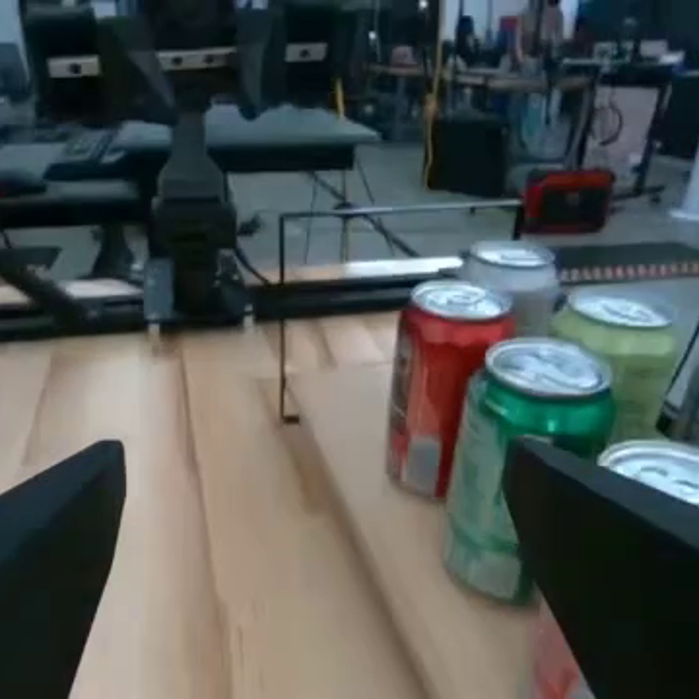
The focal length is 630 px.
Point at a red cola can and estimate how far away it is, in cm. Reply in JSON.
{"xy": [455, 321], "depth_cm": 33.4}
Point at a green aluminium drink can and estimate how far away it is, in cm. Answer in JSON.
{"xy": [536, 395], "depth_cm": 26.3}
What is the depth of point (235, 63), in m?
0.387
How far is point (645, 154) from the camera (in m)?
4.232
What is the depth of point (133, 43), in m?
0.350
